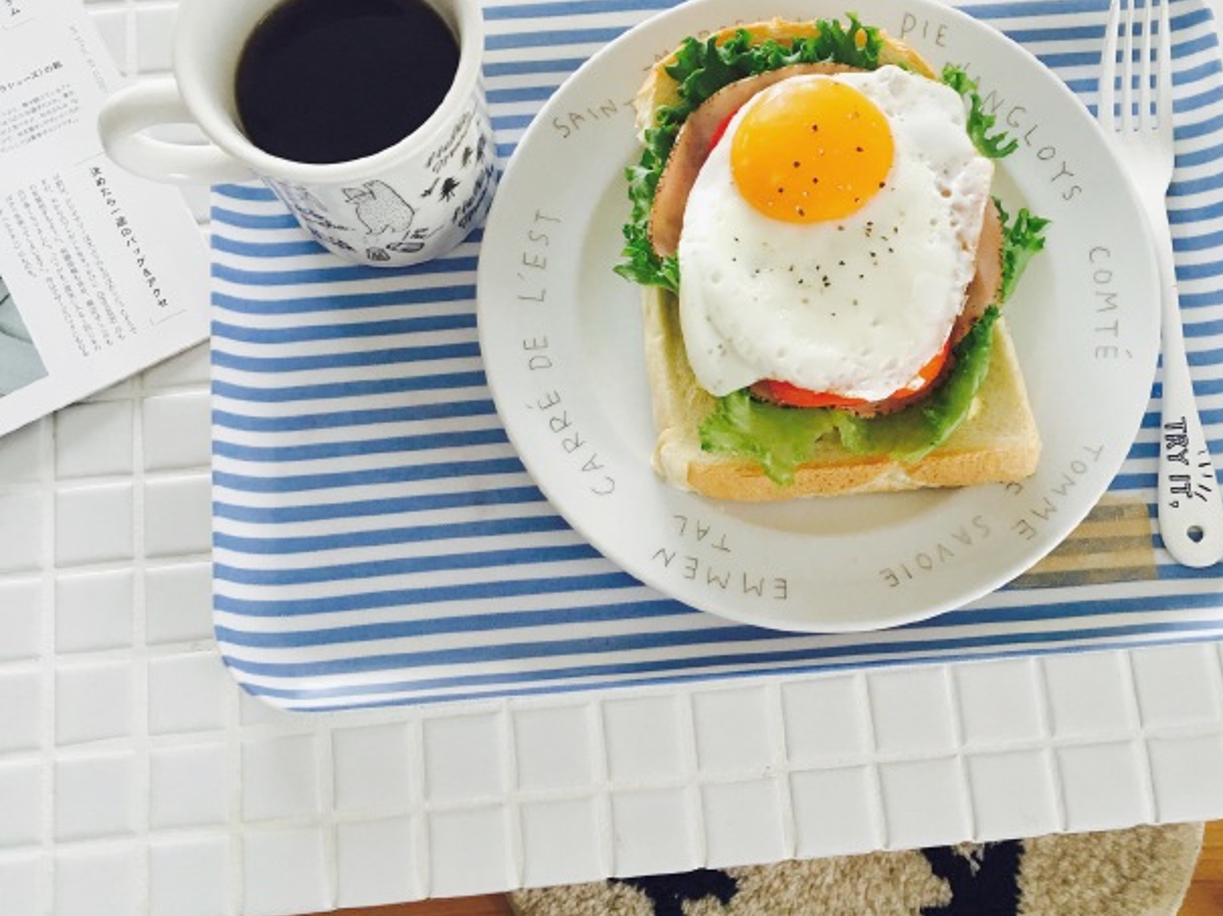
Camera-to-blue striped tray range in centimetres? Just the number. 60.6
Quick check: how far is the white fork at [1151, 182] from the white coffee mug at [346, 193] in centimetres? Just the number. 26.2
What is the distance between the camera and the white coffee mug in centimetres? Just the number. 54.7
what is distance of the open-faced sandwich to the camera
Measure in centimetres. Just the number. 55.7
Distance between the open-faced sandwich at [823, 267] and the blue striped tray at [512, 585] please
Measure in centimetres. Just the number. 14.6
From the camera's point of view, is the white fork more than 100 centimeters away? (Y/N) N
